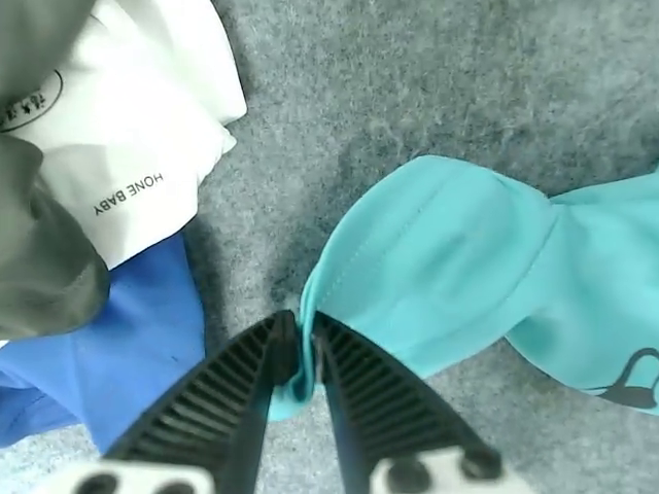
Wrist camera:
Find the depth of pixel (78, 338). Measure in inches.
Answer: It's 6.7 in away.
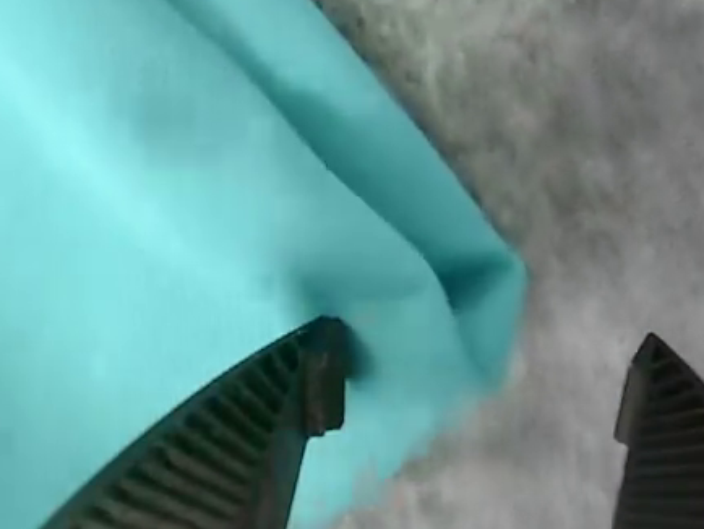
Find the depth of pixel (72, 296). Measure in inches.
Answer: It's 5.9 in away.
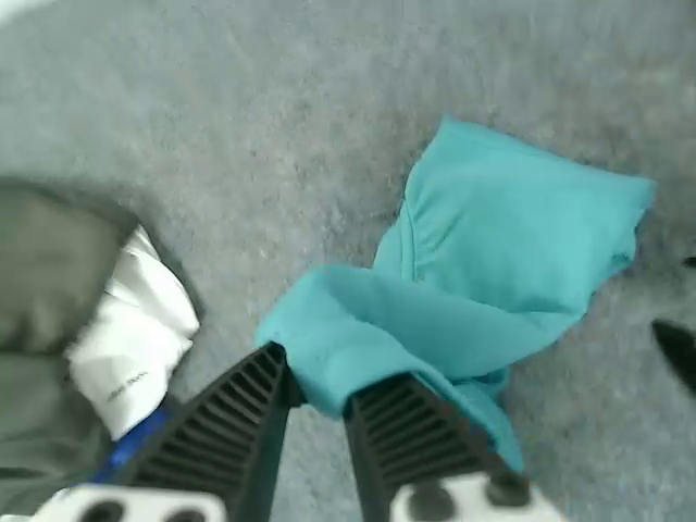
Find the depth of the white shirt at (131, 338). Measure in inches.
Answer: It's 11.0 in away.
